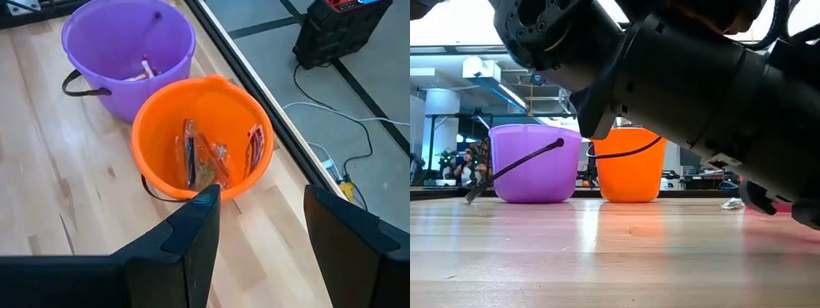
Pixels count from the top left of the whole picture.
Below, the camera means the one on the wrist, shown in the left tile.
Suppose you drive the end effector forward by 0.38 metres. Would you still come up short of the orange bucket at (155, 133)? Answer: no
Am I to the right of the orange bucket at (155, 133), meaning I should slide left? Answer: yes
